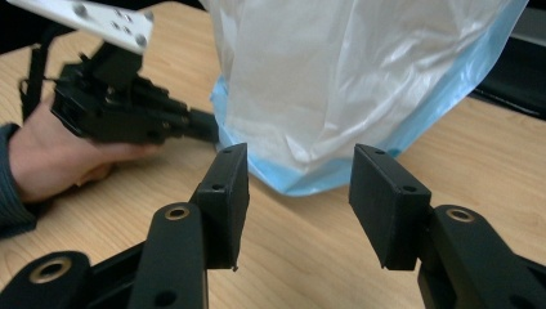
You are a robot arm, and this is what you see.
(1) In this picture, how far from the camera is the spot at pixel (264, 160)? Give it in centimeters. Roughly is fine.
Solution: Depth: 21 centimeters.
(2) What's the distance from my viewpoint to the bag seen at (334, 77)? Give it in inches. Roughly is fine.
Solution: It's 6 inches away.
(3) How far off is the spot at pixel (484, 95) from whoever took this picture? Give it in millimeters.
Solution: Somewhere near 763 millimeters.
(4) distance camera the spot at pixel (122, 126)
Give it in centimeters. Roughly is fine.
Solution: Maybe 22 centimeters.
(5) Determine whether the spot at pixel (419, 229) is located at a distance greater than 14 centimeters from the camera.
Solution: nope
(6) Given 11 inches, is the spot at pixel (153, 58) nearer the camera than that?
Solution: nope
